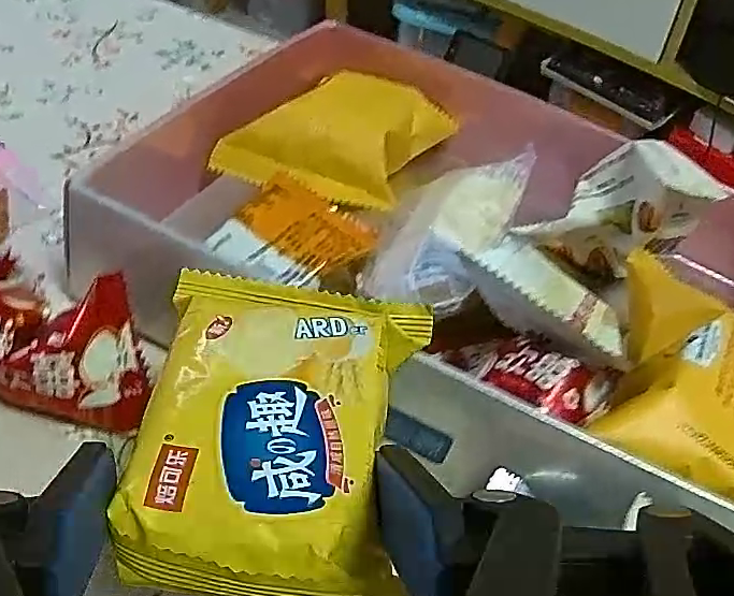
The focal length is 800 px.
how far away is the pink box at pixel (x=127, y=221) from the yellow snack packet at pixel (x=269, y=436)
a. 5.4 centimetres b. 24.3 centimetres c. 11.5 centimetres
c. 11.5 centimetres
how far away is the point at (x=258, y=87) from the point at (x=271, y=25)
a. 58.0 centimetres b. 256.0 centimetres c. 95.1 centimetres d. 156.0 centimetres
c. 95.1 centimetres
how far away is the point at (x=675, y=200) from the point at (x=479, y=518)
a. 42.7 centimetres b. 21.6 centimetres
b. 21.6 centimetres
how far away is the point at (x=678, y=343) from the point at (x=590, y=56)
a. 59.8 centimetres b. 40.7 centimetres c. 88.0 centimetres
c. 88.0 centimetres
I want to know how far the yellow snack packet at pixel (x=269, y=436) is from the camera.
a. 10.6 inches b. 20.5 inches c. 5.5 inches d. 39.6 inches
c. 5.5 inches
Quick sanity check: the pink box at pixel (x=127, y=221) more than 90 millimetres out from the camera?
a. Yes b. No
a. Yes
